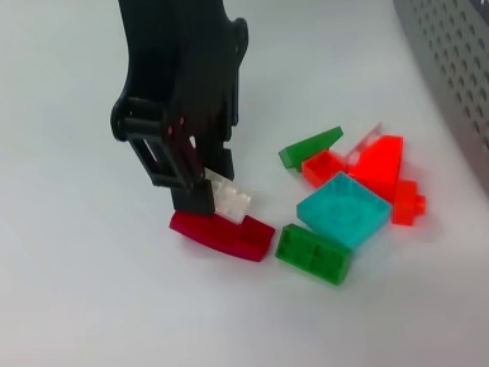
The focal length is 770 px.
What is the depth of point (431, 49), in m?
0.391
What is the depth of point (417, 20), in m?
0.405
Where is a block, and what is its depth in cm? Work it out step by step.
Location: (319, 256)
Edges: (280, 237), (347, 269)
Apparent size = √((347 − 280)² + (269 − 237)²) = 74 px
Physical size ≈ 3.4 cm
Depth = focal length × physical size ÷ apparent size = 770 × 3.4 ÷ 74 = 35.4 cm
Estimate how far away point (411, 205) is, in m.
0.359
